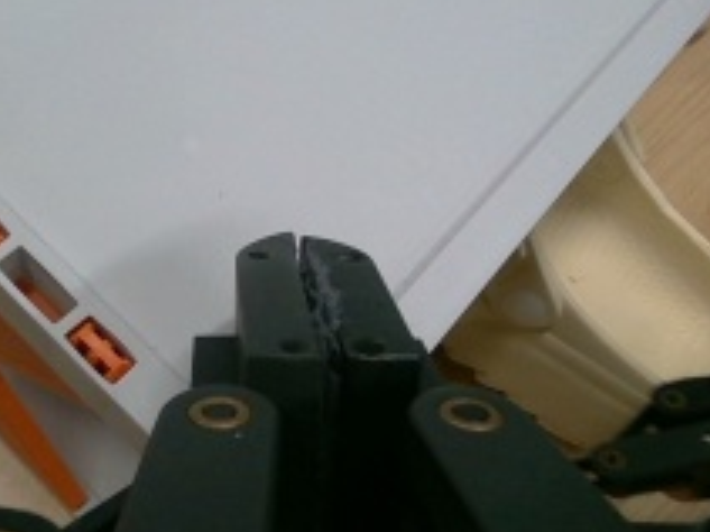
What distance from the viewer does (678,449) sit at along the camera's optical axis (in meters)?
0.201

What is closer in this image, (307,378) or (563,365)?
(307,378)

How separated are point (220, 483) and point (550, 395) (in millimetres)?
185

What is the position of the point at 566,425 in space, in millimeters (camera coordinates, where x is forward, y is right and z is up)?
(235, 63, -49)

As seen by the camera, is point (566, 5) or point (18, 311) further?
point (566, 5)

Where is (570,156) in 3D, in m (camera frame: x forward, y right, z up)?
(0.146, 0.039, 0.020)

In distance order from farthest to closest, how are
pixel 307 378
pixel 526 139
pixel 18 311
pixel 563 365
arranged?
pixel 563 365, pixel 526 139, pixel 18 311, pixel 307 378

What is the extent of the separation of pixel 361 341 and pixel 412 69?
0.249ft

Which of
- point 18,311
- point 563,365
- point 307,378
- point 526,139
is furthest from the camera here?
point 563,365

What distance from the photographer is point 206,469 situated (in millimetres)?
62

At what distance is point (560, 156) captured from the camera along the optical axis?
0.145 m

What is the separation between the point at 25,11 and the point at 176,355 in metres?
0.064

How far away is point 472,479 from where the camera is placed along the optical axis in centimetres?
6.5

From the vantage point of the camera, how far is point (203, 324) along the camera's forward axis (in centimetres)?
10.7

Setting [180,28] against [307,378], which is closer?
[307,378]

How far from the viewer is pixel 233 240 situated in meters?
0.115

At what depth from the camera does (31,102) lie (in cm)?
11.1

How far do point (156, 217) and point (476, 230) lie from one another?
0.180ft

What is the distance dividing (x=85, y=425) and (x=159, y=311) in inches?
6.40

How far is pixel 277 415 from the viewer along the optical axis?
2.79 inches

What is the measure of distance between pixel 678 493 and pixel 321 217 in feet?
0.462

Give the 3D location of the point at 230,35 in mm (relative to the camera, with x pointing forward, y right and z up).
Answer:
(130, -22, 41)

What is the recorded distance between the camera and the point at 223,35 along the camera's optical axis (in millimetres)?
129
